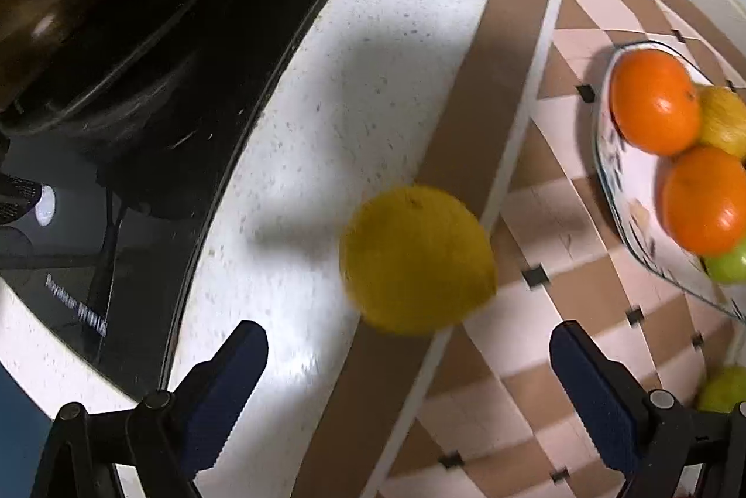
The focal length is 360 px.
After rotating the image 360 degrees, is the orange near (x=653, y=95) on the left or right of the yellow citrus fruit near (x=415, y=256)? Answer: Right.
Seen by the camera, which item is not farther left, the orange near (x=653, y=95) or the yellow citrus fruit near (x=415, y=256)? Answer: The orange.
